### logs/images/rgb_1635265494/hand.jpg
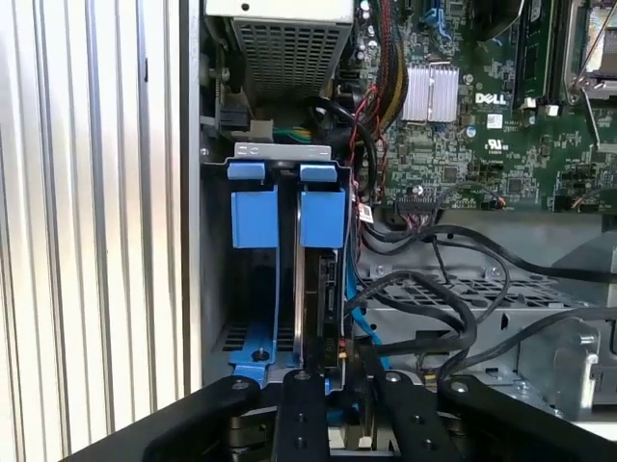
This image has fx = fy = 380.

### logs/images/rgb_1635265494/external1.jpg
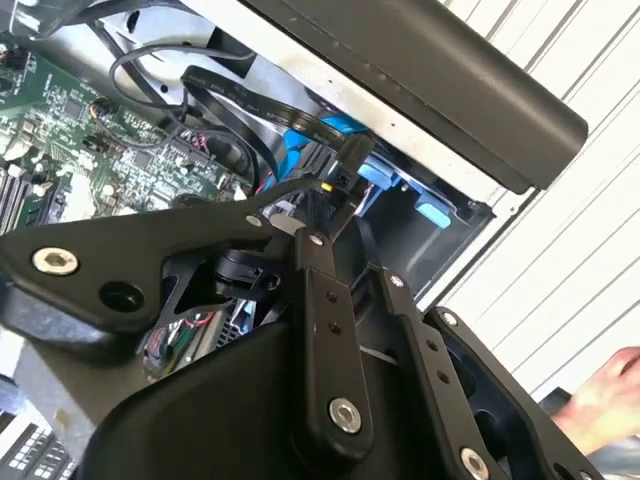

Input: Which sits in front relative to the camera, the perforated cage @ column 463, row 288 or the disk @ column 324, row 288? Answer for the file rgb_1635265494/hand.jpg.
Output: disk
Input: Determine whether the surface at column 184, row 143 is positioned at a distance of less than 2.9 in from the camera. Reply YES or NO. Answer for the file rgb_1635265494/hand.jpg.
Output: NO
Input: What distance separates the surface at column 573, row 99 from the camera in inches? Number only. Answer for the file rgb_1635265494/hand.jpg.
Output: 12.5
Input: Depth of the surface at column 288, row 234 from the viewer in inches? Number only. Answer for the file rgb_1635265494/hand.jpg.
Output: 8.0
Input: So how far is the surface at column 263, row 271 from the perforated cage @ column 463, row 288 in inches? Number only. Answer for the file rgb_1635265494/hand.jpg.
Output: 6.4
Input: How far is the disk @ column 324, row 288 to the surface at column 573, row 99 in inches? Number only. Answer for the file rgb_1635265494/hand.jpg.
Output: 11.4
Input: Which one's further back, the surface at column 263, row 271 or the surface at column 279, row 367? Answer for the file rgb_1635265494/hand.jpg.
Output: surface at column 263, row 271
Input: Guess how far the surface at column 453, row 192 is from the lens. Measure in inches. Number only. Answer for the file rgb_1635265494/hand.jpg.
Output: 12.6
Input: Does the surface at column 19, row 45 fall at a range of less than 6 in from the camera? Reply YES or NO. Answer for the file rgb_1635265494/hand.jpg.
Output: NO
